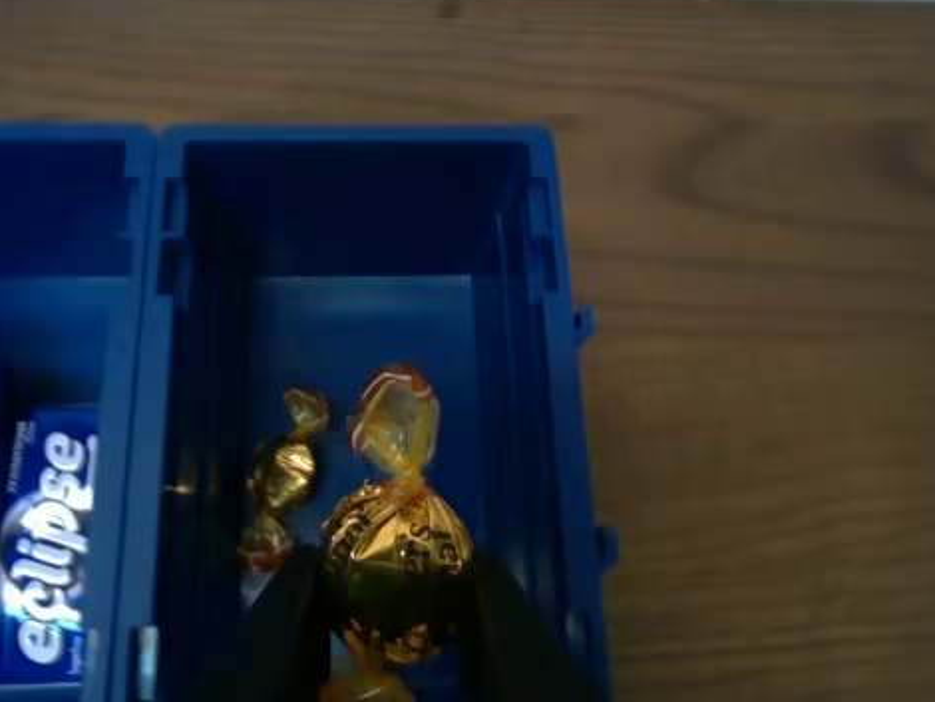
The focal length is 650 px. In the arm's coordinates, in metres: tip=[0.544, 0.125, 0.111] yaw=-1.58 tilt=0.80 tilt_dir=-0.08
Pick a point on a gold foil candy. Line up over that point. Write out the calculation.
Gold foil candy: at (396, 549)
Going straight down, the gripper lands at: (410, 550)
Error right in the picture ≈ -0.002 m
Error up in the picture ≈ 0.000 m
Picture right, in the arm's axes = (cos(yaw), sin(yaw)) = (cos(-1.58), sin(-1.58)) = (-0.009, -1.000)
Picture up, in the arm's axes = (-sin(yaw), cos(yaw)) = (1.000, -0.009)
Move = error right × picture right + error up × picture up = -0.002 × (-0.009, -1.000) + 0.000 × (1.000, -0.009) = (0.000, 0.002) m
New position = tip + move = (0.544, 0.125) + (0.000, 0.002) = (0.544, 0.127) m
Length of the move = √(0.000² + 0.002²) = 0.002 m
Lined up before the move (within 0.02 m)? 0.002 < 0.02, so yes
